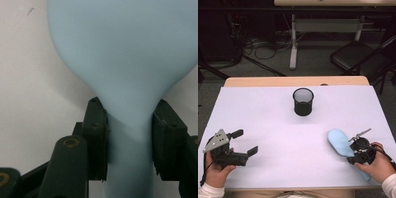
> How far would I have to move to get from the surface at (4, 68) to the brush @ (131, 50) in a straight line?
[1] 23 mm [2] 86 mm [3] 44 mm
2
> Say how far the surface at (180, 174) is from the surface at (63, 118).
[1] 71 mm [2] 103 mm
1
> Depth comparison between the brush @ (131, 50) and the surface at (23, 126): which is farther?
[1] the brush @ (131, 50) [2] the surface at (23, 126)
2
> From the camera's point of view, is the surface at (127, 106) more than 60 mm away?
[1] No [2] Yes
2
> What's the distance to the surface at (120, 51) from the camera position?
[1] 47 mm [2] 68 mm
2
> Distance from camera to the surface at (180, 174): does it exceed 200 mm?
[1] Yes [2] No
2
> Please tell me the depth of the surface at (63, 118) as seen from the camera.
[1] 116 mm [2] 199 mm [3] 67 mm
1
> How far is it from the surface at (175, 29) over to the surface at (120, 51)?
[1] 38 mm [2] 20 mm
2
